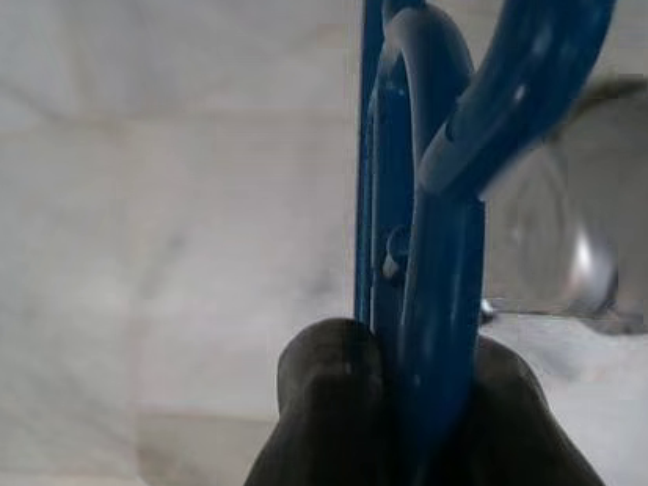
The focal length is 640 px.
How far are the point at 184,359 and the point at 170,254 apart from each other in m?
0.120

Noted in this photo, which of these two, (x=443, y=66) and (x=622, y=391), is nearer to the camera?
(x=443, y=66)

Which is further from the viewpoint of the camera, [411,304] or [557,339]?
[557,339]

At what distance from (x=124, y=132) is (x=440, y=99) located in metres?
0.619

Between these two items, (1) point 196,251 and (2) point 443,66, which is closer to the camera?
(2) point 443,66

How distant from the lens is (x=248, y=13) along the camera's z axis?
600 mm

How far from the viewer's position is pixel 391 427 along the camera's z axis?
0.071 metres

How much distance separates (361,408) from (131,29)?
0.622 m

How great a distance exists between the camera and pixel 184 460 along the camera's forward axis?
2.386 ft

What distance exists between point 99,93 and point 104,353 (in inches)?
11.21

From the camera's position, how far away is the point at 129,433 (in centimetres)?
73.2

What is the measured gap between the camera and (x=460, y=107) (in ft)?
0.200

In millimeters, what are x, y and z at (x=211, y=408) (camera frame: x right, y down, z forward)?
(-126, 186, 705)

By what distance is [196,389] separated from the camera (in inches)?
27.64

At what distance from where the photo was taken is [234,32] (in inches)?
23.84

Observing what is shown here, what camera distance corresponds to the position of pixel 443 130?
0.209 ft

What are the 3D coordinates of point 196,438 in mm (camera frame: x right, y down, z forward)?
(-145, 224, 717)

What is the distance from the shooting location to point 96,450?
747mm

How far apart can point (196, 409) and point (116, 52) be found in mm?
387

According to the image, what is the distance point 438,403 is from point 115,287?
26.19 inches

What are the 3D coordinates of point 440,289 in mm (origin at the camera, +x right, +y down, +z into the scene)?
(12, 5, 65)
